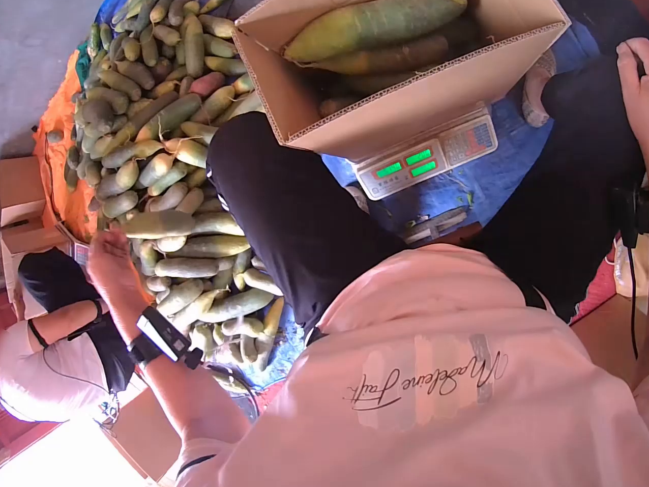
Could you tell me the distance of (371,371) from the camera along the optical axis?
0.749ft

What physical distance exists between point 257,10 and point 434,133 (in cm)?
43.3

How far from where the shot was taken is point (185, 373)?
0.340 m

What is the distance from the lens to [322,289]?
430 millimetres

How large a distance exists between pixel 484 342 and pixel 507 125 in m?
0.629

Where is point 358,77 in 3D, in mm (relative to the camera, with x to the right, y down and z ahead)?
(51, -267, 452)

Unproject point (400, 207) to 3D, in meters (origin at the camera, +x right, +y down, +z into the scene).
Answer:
(0.180, -0.087, 0.729)

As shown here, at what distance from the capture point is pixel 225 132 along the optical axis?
1.363 feet

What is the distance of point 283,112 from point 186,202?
530 mm

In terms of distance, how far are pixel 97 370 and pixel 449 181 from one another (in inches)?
48.00

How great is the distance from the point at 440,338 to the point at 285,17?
16.61 inches

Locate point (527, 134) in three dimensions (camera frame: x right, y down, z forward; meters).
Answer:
(0.479, -0.259, 0.601)

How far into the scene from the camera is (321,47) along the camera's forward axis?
362 millimetres

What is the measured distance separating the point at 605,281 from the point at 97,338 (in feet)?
5.128

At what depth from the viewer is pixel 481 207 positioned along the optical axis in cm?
67.0

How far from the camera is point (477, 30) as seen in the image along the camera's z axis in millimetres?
395

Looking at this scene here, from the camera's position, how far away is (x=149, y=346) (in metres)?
0.336

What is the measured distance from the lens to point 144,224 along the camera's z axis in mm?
483
